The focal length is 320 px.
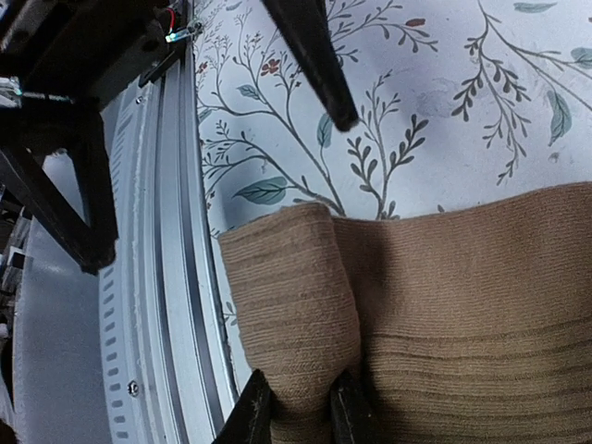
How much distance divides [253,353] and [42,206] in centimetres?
8.5

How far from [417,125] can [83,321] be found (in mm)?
281

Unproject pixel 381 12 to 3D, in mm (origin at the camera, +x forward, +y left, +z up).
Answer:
(155, -50, 123)

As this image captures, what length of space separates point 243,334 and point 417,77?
129 mm

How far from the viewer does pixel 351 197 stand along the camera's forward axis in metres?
0.127

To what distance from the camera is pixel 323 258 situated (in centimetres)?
8.5

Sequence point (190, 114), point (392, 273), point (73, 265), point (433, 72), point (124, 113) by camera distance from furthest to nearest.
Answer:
point (124, 113), point (73, 265), point (190, 114), point (433, 72), point (392, 273)

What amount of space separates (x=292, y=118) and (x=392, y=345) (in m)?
0.121

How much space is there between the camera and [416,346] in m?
0.086

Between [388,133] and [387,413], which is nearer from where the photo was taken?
[387,413]

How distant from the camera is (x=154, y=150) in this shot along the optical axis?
0.769ft

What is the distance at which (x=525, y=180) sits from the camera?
0.298 feet

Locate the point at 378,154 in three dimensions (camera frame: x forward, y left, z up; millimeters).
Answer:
(127, -34, 27)

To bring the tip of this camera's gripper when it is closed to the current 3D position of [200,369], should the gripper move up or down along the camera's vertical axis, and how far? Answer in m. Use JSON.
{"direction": "down", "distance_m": 0.021}

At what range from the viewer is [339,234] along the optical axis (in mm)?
106

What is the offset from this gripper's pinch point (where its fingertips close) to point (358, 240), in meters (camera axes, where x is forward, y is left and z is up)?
(0.013, -0.019, 0.045)

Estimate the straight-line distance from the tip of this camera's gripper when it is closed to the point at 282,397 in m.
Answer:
0.018

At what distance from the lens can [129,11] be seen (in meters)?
0.091

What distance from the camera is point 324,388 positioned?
0.077 metres

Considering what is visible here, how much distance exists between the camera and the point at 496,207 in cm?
8.5

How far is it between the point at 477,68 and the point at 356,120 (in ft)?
0.304

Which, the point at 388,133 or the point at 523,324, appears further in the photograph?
the point at 388,133

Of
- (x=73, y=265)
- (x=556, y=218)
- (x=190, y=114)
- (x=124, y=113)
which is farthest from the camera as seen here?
(x=124, y=113)

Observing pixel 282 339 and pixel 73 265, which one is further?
pixel 73 265

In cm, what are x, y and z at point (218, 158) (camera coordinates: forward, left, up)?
(18.3, 4.7, 3.7)

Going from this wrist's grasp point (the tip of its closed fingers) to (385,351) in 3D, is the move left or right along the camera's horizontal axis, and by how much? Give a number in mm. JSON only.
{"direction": "right", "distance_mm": 26}

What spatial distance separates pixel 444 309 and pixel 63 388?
32.6cm
